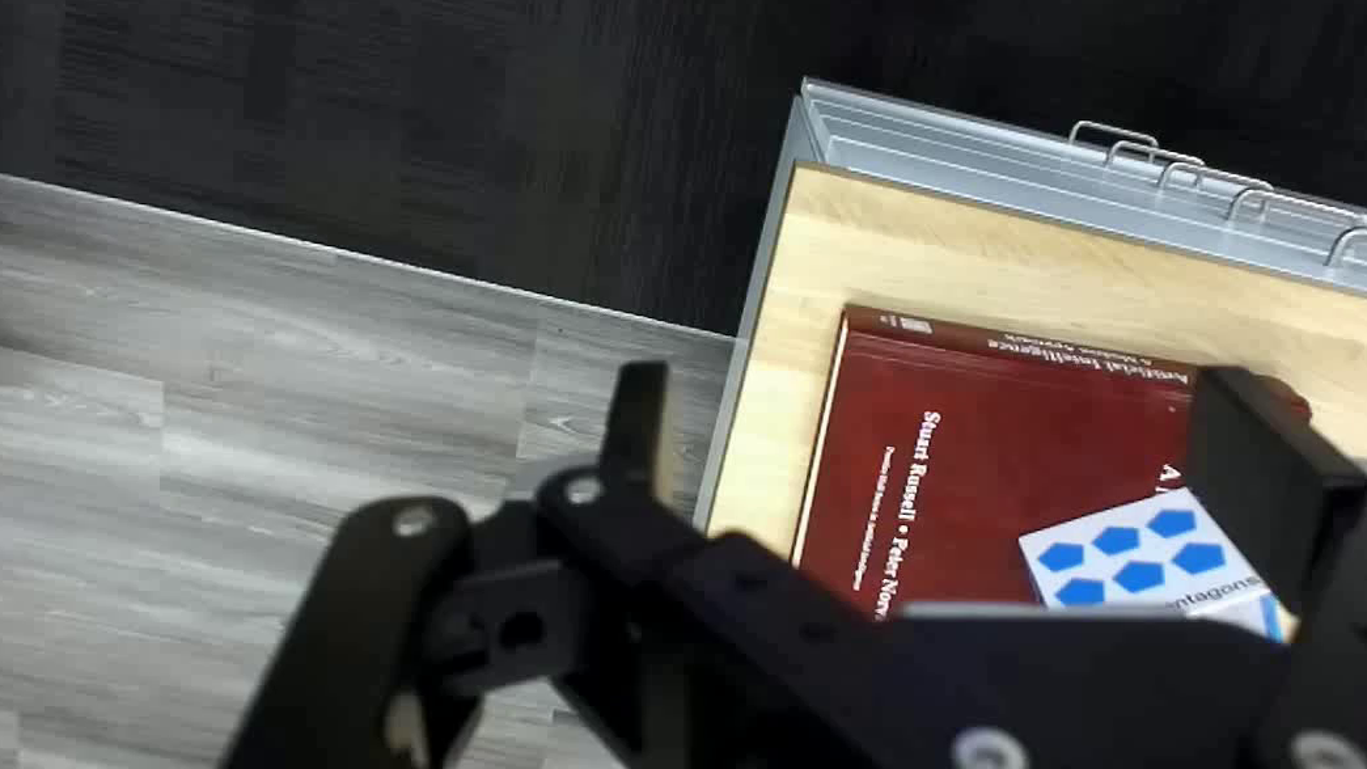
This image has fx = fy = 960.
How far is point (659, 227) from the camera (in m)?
1.394
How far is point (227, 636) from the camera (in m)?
1.621
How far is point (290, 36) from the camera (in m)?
1.324
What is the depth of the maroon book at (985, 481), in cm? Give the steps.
Real span ≈ 16.1 cm
Edges: (816, 451), (1118, 505)
Span in the image = √((1118 - 816)² + (505 - 451)²) = 307 px
Distance from the camera = focal length × real span / span in the image = 960 × 16.1 / 307 = 50.3 cm
